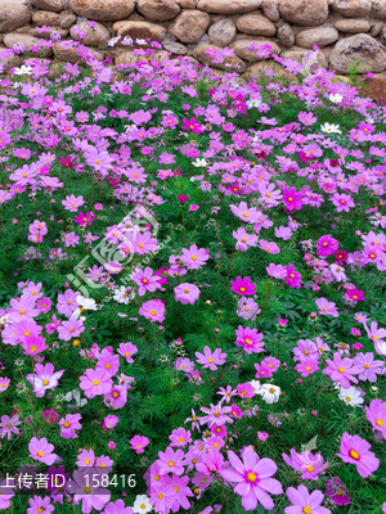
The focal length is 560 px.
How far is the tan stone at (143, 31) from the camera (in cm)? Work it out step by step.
Opposite edges: (112, 26), (166, 33)
Actual span ≈ 18.9 cm
Span in pixels = √((166 − 112)² + (33 − 26)²) = 54 px
Distance = focal length × actual span ÷ span in pixels = 560 × 18.9 ÷ 54 = 196.0 cm
